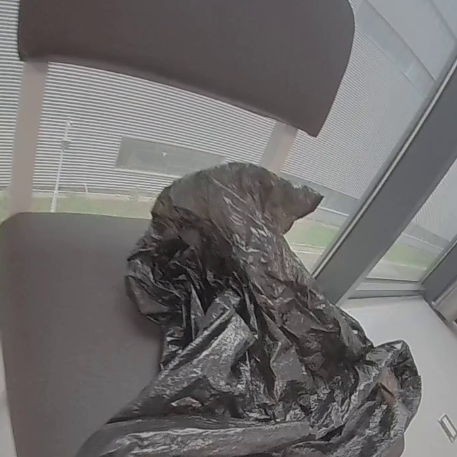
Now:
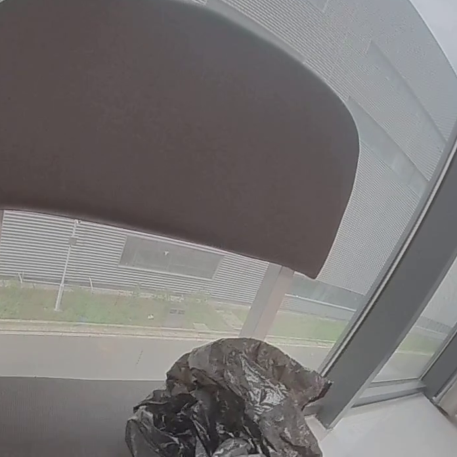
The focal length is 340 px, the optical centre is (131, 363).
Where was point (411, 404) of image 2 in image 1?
[409, 305]
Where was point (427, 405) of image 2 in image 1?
[425, 308]
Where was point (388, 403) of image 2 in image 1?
[385, 300]
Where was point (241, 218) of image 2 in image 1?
[251, 76]
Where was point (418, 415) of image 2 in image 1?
[416, 316]
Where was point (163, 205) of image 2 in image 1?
[186, 59]
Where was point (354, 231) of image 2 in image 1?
[358, 120]
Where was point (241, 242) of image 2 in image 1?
[251, 97]
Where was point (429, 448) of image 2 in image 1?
[425, 346]
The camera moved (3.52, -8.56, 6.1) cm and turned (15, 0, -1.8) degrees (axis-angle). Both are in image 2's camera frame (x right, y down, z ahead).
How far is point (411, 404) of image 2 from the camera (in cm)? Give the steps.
Same point in image 1: (409, 305)
Lens distortion: too large to triangulate
Depth by eye ≈ 151.6 cm
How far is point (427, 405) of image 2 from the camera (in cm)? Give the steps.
Same point in image 1: (425, 308)
Lens distortion: too large to triangulate
Depth by eye ≈ 158.1 cm
